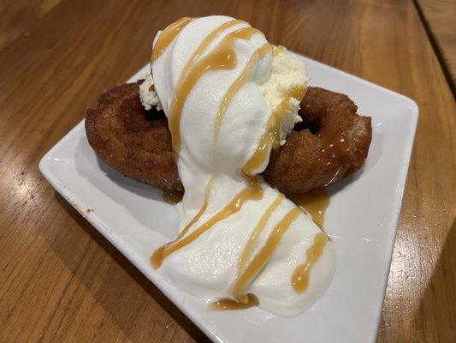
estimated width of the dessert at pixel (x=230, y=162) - 16.0 centimeters
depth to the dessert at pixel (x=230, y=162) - 31.0 centimeters
